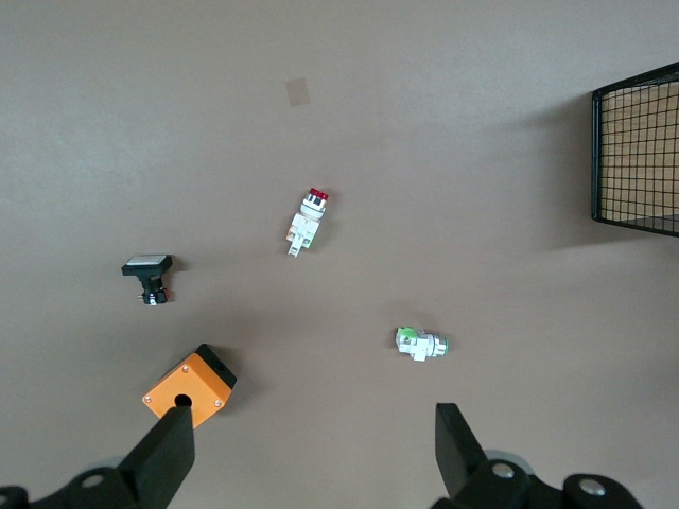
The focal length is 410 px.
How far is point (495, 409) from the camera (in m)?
0.573
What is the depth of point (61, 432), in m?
0.586
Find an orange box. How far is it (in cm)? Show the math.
Location: (202, 384)
Opposite edges: (172, 370), (213, 415)
Size in pixels = √((213 - 172)² + (415 - 370)²) = 61 px
Actual size ≈ 7.4 cm
Distance = focal length · actual size / size in pixels = 410 · 7.4 / 61 = 49.7 cm
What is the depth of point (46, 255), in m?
0.528
